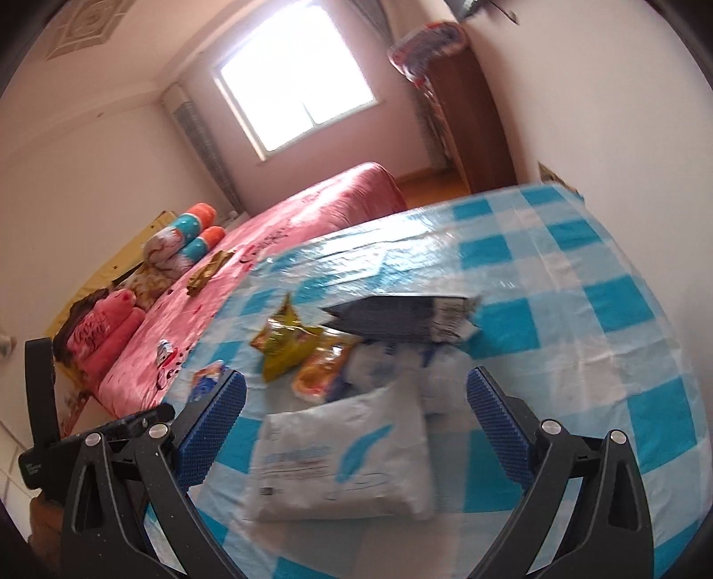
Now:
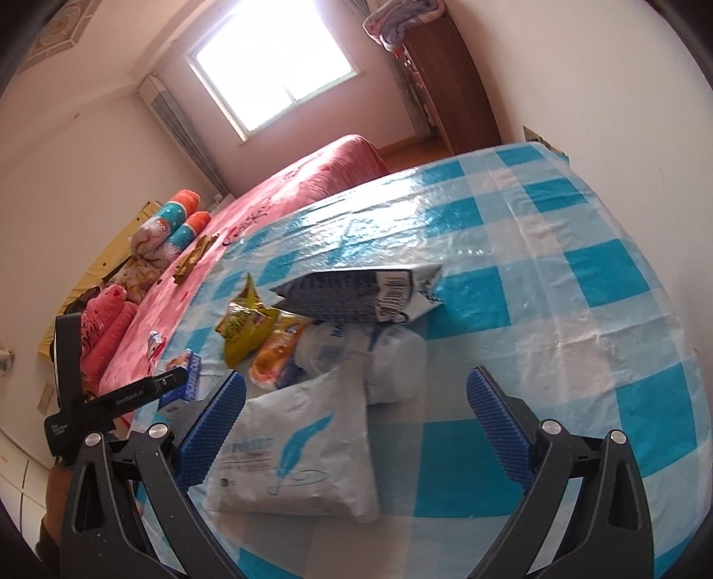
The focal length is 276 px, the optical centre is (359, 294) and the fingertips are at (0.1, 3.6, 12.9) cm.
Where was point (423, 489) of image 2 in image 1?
[472, 488]
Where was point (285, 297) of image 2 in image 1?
[340, 317]
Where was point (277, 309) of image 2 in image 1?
[324, 328]
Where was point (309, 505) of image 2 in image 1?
[369, 506]
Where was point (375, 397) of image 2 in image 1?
[430, 408]
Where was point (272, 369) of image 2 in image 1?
[320, 384]
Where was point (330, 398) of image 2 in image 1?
[389, 409]
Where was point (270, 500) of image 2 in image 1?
[326, 506]
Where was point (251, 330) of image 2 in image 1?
[294, 346]
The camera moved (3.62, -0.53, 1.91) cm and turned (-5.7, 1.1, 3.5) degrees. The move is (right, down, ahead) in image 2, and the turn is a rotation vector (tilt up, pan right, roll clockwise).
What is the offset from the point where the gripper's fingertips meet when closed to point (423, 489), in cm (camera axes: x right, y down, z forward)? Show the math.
In image 1: (472, 488)
Lens distortion: too large to triangulate
Depth ≈ 11.3 cm
Right of the camera ≈ 3.3 cm
Down from the camera ≈ 10.0 cm
From the fingertips = (right, down, depth) − fingertips = (3.3, 10.0, 11.3) − (0.1, 3.6, 12.9) = (3.2, 6.4, -1.6) cm
Is that point where the fingertips would close? no
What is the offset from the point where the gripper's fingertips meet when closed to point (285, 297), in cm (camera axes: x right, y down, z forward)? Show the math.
In image 1: (340, 317)
Lens distortion: small
Without the rotation = (340, 317) rotated by (5.7, -1.1, -3.5) degrees = (335, 291)
Parallax in x = 335 − 285 = 50 px
Pixels from centre = 335 − 359 = -24 px
Depth = (focal length × move right − pixels from centre × move ahead) / parallax = (276 × 3.62 − (-24) × 1.91) / 50 = (999.12 − (-45.84)) / 50 = 1044.96 / 50 = 20.9 cm
Right of the camera = (x − centre x) × depth / focal length = (285 − 359) × 20.9 / 276 = -5.6 cm
Down from the camera = (y − centre y) × depth / focal length = (297 − 294) × 20.9 / 276 = 0.2 cm
From the fingertips = (right, down, depth) − fingertips = (-5.6, 0.2, 20.9) − (0.1, 3.6, 12.9) = (-5.7, -3.4, 8.0) cm
Is that point where the fingertips would close? no
